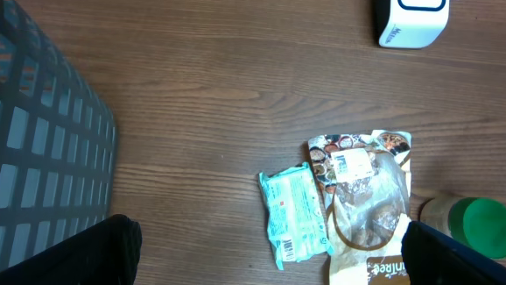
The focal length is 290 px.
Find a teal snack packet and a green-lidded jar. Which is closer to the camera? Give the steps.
Teal snack packet: at (297, 234), depth ≈ 36.0 cm
Green-lidded jar: at (475, 219), depth ≈ 31.9 cm
Comparison: 31.9 < 36.0
Closer to the camera: green-lidded jar
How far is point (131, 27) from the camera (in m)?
0.435
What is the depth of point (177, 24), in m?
0.442
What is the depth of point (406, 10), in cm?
40.4
